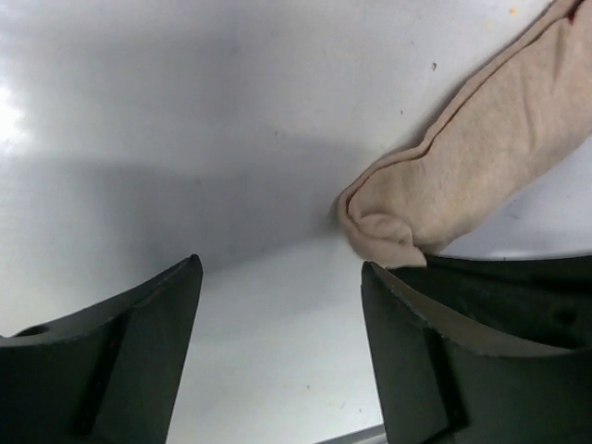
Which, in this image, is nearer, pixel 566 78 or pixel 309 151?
pixel 309 151

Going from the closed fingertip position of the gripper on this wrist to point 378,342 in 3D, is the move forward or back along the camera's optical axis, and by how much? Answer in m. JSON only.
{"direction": "back", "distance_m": 0.028}

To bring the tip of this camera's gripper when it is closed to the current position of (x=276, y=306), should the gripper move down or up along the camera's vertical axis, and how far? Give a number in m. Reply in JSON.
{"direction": "down", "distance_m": 0.026}

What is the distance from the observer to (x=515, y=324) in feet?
0.517

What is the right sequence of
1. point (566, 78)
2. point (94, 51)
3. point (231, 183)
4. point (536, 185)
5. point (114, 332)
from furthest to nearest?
point (536, 185), point (566, 78), point (231, 183), point (94, 51), point (114, 332)

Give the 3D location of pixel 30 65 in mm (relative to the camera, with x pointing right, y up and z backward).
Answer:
(-75, 45, -101)

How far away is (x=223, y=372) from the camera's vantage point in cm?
20.2

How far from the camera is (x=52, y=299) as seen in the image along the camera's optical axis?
0.139m

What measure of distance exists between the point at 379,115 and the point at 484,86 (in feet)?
0.185

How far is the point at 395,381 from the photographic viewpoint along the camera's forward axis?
10.0 cm

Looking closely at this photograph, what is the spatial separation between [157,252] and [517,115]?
0.597 ft

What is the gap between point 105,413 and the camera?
3.05 inches

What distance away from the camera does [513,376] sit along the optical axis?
47 millimetres

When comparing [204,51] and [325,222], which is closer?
[204,51]

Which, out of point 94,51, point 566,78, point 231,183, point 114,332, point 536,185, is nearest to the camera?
point 114,332

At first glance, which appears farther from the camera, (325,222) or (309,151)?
(325,222)

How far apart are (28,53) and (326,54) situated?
9.4cm

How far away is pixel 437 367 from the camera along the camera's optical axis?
7.1 centimetres

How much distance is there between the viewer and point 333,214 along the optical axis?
6.90 inches

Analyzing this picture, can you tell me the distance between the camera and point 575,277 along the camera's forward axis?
15.1cm

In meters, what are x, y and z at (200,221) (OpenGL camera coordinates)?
(-0.039, 0.001, -0.148)

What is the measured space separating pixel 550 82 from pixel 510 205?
0.276 feet

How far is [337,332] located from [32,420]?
183mm

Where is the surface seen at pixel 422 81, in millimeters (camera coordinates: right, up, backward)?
(56, 62, -158)

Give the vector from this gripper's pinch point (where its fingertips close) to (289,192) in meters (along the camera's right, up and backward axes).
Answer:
(0.004, 0.031, -0.009)

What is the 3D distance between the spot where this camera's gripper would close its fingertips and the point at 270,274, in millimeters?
30

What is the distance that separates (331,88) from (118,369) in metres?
0.118
